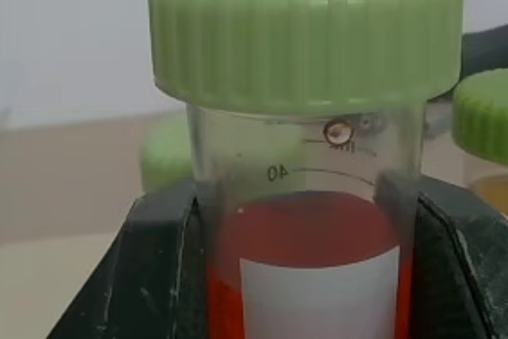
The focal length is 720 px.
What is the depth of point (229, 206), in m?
0.078
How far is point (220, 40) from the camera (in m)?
0.067
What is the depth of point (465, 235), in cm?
7.4
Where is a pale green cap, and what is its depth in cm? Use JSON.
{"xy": [263, 29], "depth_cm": 6.5}
